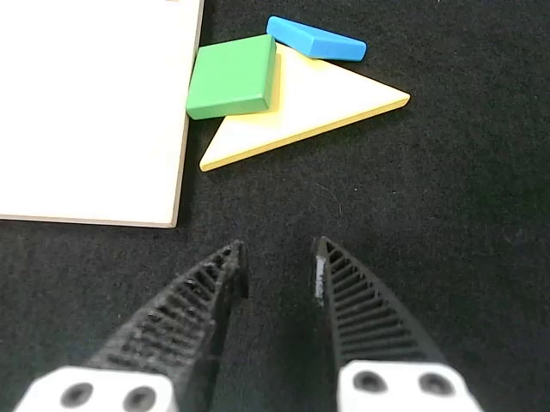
[request] The spot at <481, 313> is how far from the camera (metres)? Tell me briefly.
[reply] Somewhere near 0.158 m.
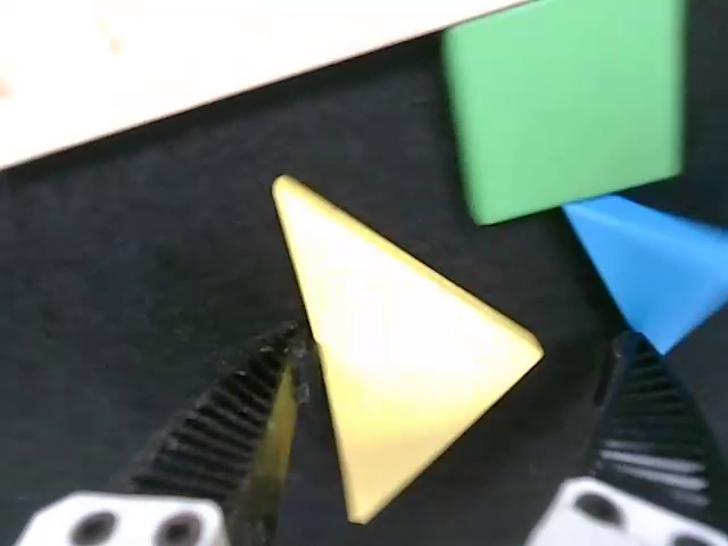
[request] The spot at <258, 91> is how far from the camera (metres)? Tell me briefly.
[reply] Somewhere near 0.097 m.
